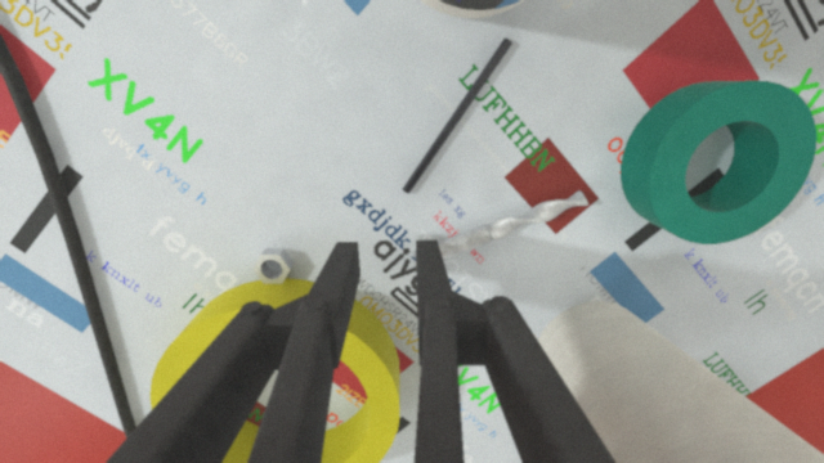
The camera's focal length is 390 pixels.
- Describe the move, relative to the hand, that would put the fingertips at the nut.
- left 2.0 in, down 0.6 in, forward 0.7 in
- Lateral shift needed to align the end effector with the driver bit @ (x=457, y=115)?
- right 1.0 in
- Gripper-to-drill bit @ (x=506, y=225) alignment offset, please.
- right 1.8 in, up 0.2 in
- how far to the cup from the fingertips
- 3.7 in
